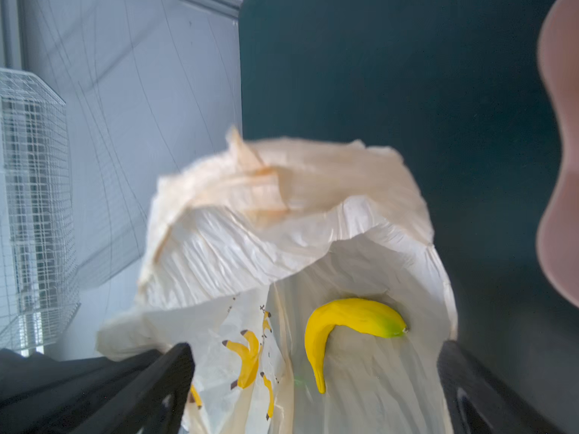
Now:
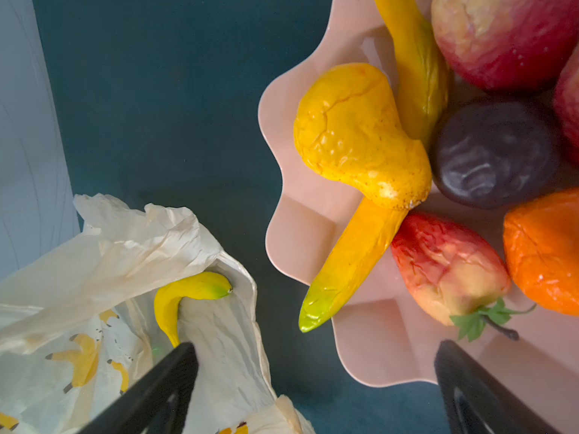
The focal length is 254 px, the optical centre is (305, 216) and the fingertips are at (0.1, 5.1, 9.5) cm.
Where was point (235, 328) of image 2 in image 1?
[404, 386]
